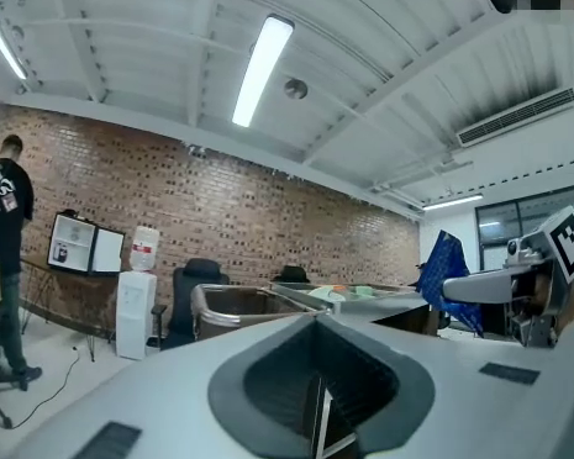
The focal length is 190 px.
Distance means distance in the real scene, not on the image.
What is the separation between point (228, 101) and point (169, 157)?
4.195 ft

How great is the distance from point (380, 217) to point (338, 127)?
2804 millimetres

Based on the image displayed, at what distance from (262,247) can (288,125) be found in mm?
2095

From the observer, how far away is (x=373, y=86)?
70.27 inches

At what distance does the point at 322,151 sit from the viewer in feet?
9.948

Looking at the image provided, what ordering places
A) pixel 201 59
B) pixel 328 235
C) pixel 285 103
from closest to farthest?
pixel 201 59 → pixel 285 103 → pixel 328 235

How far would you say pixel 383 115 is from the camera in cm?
215.6

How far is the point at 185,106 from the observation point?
2661 millimetres

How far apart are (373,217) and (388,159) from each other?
5.129 feet

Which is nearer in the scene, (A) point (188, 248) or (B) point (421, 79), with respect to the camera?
(B) point (421, 79)

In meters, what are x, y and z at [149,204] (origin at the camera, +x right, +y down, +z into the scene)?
(-2.059, -0.345, 2.525)

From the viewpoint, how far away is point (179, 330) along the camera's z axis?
5.858ft

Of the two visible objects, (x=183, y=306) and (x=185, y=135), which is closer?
(x=183, y=306)

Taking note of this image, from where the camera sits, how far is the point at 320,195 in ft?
12.095

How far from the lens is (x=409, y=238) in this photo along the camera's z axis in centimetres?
482.6

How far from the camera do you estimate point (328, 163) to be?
377.7cm

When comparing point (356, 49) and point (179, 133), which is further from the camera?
point (179, 133)

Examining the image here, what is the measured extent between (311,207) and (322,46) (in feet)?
8.657

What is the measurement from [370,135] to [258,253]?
2.720m

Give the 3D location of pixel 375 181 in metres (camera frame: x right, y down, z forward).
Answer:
(2.067, -1.116, 3.938)

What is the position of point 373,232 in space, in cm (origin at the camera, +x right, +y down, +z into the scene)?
(209.5, 9.4, 421.2)

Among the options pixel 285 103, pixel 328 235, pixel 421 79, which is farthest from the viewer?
pixel 328 235

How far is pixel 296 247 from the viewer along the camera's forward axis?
334.8 centimetres
